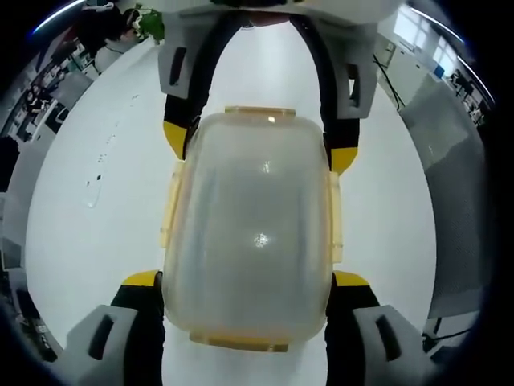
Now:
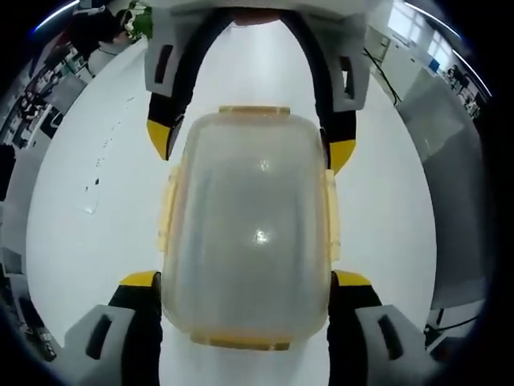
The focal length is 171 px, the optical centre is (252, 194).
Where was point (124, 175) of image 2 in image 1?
[128, 171]
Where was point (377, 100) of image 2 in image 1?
[381, 104]
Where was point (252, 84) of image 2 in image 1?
[258, 86]
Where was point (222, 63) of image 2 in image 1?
[228, 64]
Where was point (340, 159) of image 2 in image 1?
[342, 163]
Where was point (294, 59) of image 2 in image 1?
[300, 62]
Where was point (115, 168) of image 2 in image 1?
[119, 164]
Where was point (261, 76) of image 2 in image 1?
[267, 78]
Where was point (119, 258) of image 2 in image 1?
[119, 254]
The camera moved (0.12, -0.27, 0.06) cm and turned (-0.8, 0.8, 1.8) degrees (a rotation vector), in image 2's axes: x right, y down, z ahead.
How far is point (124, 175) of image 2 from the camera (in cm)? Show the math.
In image 1: (128, 171)
Lens distortion: too large to triangulate
Depth: about 19.9 cm
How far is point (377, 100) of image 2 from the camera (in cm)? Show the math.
In image 1: (381, 104)
Lens distortion: too large to triangulate
Depth: about 24.8 cm
